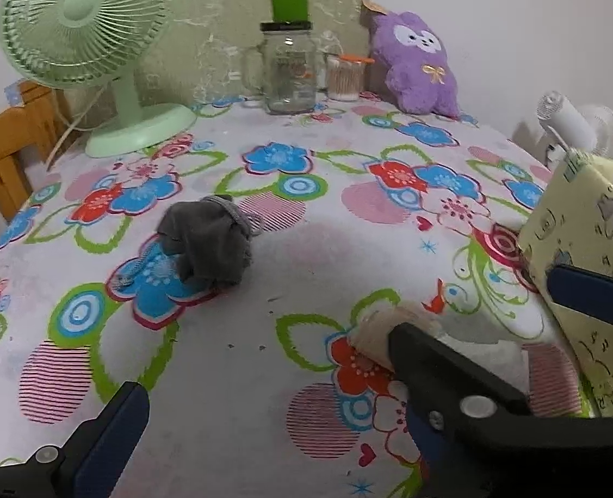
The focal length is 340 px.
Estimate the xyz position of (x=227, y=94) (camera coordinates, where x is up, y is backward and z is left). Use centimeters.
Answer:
(28.2, -54.9, 13.5)

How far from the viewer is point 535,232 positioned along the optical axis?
7.71 inches

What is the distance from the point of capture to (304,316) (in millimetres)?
185

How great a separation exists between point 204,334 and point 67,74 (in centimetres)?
34.4

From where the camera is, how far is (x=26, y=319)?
17.2 centimetres

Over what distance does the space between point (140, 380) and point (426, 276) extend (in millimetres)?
183

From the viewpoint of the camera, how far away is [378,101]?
537 millimetres

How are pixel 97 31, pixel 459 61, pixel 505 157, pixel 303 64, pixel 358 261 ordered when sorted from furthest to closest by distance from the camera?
pixel 459 61 → pixel 303 64 → pixel 505 157 → pixel 97 31 → pixel 358 261

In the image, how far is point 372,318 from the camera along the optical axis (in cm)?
16.6

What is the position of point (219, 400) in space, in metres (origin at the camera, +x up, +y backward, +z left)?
(-0.072, -0.143, 0.041)

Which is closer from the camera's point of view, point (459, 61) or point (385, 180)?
point (385, 180)

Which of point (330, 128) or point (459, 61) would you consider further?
point (459, 61)

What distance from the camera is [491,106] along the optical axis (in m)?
0.675

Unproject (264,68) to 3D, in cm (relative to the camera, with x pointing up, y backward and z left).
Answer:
(25.6, -42.1, 5.3)

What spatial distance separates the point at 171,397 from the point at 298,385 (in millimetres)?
64

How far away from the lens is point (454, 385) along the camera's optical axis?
0.071 m

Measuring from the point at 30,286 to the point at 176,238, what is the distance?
15.1 centimetres

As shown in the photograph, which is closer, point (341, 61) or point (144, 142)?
point (144, 142)

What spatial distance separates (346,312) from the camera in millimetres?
187

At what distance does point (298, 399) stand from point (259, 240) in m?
0.122

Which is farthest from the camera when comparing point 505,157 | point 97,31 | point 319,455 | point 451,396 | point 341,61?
point 341,61

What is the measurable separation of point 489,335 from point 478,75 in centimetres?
69.4

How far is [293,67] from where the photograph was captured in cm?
41.7
